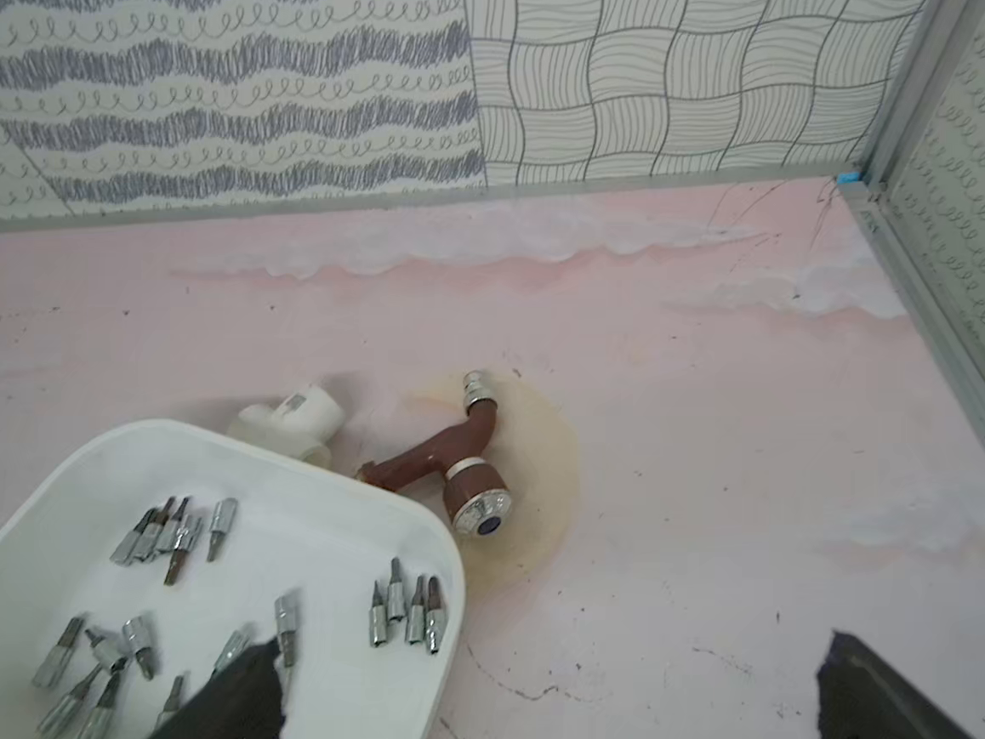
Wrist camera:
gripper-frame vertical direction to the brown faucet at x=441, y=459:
Down.
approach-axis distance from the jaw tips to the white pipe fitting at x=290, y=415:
24.4 centimeters.
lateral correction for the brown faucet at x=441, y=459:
Left.
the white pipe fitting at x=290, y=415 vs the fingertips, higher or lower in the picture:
Higher.
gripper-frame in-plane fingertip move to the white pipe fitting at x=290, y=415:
Left by 16.5 centimeters and down by 11.5 centimeters.
